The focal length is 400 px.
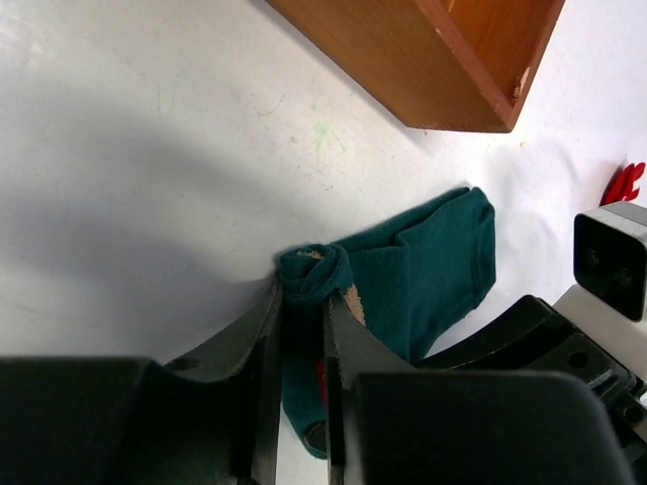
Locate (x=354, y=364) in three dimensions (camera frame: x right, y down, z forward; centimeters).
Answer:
(0.6, 2.3, 7.7)

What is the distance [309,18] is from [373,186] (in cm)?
7.4

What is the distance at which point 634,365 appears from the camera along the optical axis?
0.537ft

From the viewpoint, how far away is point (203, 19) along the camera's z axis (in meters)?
0.11

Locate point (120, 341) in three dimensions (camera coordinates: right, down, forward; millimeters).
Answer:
(-62, 29, 120)

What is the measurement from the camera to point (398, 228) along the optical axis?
193 mm

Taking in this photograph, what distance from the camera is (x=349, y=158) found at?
0.16m

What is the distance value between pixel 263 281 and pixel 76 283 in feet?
0.20

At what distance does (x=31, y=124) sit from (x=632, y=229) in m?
0.21

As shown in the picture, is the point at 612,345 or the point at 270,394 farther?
the point at 612,345

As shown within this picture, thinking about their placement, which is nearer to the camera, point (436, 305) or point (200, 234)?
point (200, 234)

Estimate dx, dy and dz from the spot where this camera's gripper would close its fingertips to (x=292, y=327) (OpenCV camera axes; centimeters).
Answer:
(-0.5, 1.3, -0.4)

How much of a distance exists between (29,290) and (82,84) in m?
0.05

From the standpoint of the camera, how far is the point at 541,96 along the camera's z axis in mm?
257

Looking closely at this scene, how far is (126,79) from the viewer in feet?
0.34

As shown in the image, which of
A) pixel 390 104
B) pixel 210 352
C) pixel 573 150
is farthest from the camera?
pixel 573 150

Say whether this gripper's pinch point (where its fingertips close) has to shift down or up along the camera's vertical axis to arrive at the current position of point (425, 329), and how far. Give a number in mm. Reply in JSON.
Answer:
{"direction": "down", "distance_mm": 30}

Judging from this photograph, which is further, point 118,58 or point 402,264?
point 402,264

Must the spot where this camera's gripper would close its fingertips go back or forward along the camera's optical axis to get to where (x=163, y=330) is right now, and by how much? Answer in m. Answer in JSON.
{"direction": "back", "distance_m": 0.021}

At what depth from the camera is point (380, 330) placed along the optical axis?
7.51 inches

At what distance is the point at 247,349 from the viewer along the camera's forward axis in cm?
8.5

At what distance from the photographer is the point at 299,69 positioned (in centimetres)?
13.5

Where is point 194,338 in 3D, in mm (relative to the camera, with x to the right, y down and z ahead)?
(-44, 33, 137)

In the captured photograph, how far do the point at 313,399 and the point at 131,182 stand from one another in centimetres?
10.7

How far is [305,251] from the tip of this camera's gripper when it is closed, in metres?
0.02

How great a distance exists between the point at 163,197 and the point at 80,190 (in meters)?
0.02

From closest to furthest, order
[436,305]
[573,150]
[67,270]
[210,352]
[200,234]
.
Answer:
1. [210,352]
2. [67,270]
3. [200,234]
4. [436,305]
5. [573,150]
